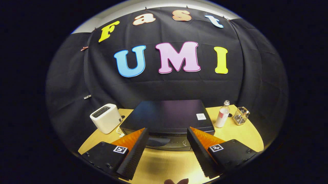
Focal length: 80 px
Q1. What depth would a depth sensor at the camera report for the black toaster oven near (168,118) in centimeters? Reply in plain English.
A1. Looks like 29.7 centimetres.

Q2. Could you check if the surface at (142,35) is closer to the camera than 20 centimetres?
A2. no

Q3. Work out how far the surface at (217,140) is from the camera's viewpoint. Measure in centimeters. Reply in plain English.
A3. I'd estimate 7.9 centimetres.

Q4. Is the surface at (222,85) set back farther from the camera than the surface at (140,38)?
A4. yes

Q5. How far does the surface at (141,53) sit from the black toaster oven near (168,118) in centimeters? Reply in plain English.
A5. Close to 67.7 centimetres.

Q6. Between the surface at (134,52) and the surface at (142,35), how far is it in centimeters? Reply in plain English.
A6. My estimate is 21.7 centimetres.

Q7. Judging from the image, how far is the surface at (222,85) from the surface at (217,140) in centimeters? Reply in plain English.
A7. My estimate is 82.7 centimetres.

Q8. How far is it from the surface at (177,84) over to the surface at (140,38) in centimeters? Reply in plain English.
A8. Around 62.5 centimetres, point to point.

